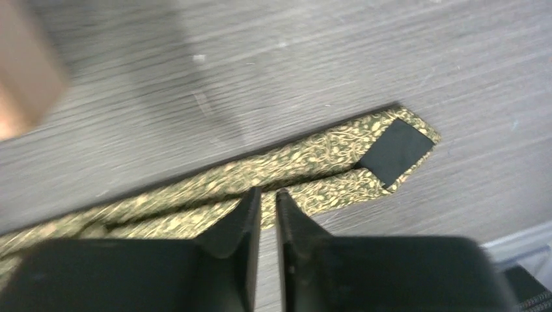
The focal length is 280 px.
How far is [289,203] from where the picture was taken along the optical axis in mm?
116

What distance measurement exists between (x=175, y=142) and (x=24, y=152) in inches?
3.11

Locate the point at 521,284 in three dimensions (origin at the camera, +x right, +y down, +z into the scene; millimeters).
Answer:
(333, 167, 373)

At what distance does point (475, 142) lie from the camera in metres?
0.233

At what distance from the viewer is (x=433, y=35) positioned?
0.171 m

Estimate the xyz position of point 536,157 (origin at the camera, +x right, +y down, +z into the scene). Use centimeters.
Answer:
(25.2, -0.2, 26.6)

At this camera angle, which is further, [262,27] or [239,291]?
[262,27]

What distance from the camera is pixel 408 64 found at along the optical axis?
17.8cm

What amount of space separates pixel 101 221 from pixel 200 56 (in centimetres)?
12.6

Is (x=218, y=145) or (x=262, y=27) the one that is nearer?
(x=262, y=27)

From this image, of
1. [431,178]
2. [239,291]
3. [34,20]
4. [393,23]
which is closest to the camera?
[239,291]

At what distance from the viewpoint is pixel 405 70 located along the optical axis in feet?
0.590

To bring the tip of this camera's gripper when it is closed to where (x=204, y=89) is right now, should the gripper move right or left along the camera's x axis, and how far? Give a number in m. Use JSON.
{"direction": "left", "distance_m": 0.035}

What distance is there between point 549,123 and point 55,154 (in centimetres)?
37.5

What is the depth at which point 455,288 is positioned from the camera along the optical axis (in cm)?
3.1

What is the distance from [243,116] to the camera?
0.563 feet

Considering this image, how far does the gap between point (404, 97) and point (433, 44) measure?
0.118 ft

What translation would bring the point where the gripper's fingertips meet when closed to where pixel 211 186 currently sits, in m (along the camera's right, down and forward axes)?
(-0.039, 0.001, 0.043)

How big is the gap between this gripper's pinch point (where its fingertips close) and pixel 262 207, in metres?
0.061

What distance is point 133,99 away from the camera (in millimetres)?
150

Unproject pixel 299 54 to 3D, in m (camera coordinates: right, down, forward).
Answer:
(0.015, -0.059, 0.159)

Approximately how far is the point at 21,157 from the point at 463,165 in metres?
0.320

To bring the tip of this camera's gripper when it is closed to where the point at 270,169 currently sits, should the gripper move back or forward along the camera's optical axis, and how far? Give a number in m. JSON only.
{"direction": "forward", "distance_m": 0.047}

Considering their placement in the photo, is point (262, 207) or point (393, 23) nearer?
point (393, 23)

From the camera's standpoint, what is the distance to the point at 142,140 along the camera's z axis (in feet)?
0.540

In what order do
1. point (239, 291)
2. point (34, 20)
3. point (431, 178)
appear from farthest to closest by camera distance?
1. point (431, 178)
2. point (34, 20)
3. point (239, 291)

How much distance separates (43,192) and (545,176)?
43.6cm
